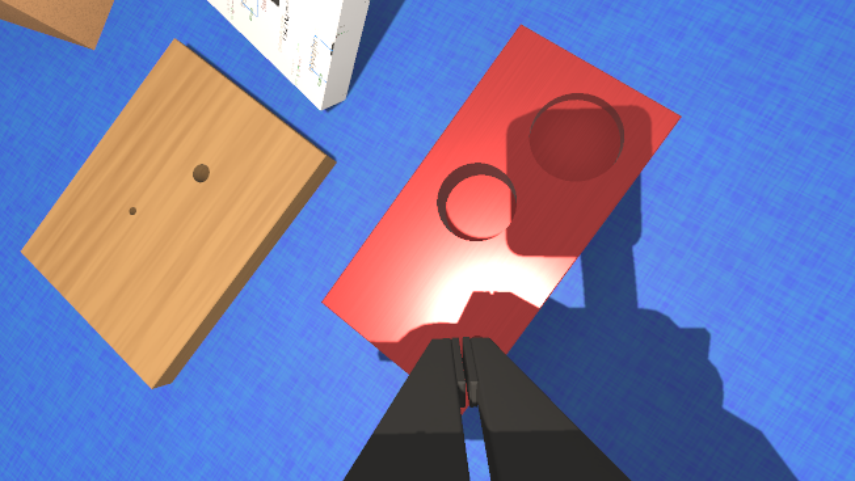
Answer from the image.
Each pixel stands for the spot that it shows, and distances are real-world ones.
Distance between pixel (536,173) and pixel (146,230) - 7.8 inches
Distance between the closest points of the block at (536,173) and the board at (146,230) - 1.9 inches
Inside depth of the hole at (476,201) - 1.0 inches
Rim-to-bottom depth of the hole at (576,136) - 0.3 inches
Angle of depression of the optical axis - 79°
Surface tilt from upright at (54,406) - 90°
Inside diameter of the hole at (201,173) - 0.4 inches
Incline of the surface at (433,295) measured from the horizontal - 0°
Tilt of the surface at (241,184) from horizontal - 0°
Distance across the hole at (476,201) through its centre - 1.3 inches
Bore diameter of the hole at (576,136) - 1.4 inches
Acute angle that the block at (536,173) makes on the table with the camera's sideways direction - 54°
